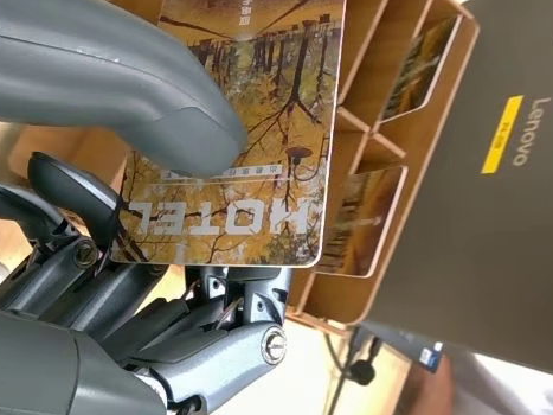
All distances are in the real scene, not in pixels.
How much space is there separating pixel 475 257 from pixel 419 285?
4.6cm

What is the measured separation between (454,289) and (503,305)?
0.038m

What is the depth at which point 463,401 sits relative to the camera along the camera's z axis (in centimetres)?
65.2

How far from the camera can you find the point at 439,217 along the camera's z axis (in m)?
0.421

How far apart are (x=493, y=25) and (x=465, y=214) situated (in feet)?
0.590

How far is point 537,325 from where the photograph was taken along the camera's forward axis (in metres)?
0.333

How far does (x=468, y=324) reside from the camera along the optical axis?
1.200 ft

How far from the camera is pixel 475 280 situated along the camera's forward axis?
37.5cm

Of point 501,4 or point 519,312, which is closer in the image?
point 519,312

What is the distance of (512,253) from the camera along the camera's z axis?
36.5 cm

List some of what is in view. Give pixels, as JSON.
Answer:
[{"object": "card", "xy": [258, 119]}]

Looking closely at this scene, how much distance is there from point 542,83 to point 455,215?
11.6cm

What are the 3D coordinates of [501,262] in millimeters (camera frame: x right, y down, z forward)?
(152, 38, 368)

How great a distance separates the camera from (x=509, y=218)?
1.238ft

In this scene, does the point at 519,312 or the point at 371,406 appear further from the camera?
the point at 371,406

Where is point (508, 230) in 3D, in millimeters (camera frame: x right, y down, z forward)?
(159, 16, 375)

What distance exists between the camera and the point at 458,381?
675 mm
